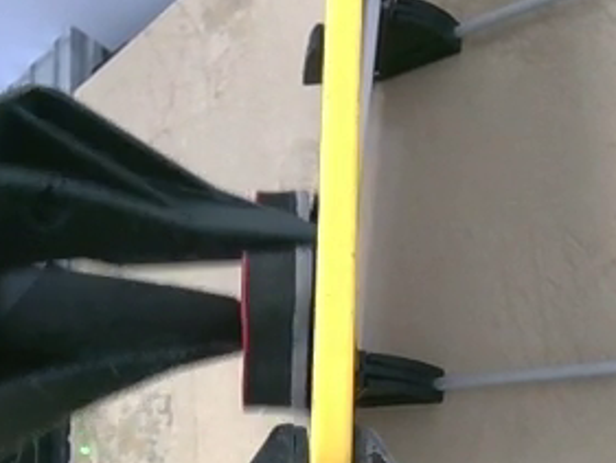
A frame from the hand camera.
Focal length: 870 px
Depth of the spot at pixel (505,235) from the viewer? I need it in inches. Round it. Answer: Approximately 13 in.
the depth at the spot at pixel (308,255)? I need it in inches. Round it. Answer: About 8 in from the camera.
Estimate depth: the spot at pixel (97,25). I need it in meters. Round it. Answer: Somewhere near 0.62 m.
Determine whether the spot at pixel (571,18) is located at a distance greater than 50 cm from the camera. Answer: No
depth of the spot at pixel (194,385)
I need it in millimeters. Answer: The spot at pixel (194,385) sits about 408 mm away.
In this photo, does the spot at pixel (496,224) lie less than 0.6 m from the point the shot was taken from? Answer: Yes
